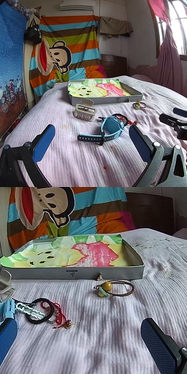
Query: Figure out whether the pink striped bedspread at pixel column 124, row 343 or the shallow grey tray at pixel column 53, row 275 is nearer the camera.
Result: The pink striped bedspread
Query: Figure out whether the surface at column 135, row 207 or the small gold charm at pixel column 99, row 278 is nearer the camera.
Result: The small gold charm at pixel column 99, row 278
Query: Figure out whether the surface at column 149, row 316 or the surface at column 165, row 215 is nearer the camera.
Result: The surface at column 149, row 316
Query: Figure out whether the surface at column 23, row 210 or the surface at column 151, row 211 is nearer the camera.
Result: The surface at column 23, row 210
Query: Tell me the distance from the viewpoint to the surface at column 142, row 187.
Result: About 1.45 m
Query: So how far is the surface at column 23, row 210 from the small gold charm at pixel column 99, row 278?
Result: About 1.40 m
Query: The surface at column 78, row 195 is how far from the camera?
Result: About 1.41 m
